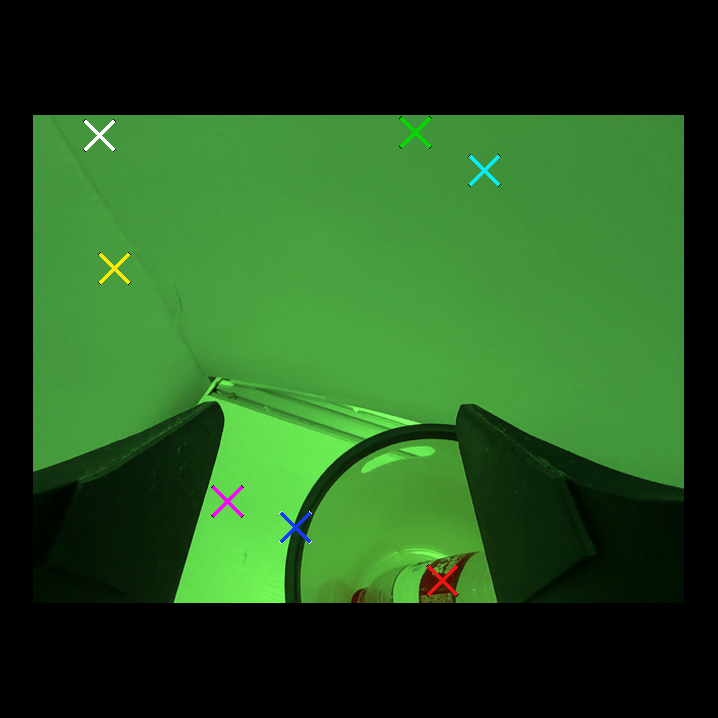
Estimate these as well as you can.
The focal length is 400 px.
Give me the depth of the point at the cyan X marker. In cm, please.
27.7
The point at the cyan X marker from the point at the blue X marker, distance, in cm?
27.6
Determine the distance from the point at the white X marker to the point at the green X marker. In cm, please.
31.3
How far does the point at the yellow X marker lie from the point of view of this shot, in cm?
48.2
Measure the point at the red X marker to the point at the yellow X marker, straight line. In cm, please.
49.2
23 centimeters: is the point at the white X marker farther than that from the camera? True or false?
True
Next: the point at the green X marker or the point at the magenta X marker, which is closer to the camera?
point at the green X marker
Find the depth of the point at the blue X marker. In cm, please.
26.0
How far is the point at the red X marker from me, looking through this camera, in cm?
29.1
